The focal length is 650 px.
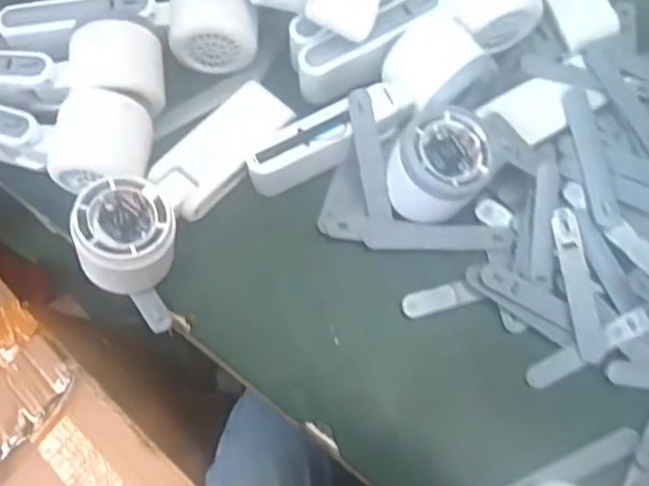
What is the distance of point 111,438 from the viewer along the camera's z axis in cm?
57.9

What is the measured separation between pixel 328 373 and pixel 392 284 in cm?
7.0

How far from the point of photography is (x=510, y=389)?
0.404 metres

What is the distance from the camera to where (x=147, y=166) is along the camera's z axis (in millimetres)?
416

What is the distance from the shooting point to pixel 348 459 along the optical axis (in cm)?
38.3

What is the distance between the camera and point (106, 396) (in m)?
0.584

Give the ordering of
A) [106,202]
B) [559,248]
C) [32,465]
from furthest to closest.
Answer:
[32,465], [559,248], [106,202]

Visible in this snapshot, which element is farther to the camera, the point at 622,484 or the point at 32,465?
the point at 32,465

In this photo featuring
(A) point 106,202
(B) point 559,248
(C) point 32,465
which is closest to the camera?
(A) point 106,202

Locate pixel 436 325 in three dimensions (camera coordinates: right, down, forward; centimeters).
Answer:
(7.0, 5.3, 40.9)

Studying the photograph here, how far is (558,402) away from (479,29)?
0.794 feet

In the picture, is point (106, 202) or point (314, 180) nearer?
point (106, 202)

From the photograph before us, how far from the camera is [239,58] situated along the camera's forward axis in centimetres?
44.7

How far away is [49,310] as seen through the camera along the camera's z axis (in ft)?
2.093

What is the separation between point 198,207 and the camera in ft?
1.337

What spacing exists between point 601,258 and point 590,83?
11.6 cm

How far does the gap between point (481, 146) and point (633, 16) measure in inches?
7.21

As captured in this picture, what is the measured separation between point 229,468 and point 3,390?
23.8cm

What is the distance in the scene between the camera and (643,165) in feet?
1.388

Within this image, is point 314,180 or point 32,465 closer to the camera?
point 314,180

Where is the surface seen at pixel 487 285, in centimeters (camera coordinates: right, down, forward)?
(10.0, 2.7, 40.5)

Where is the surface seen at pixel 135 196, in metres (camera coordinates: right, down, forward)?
(-0.111, -0.026, 0.380)

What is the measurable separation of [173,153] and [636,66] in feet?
1.044
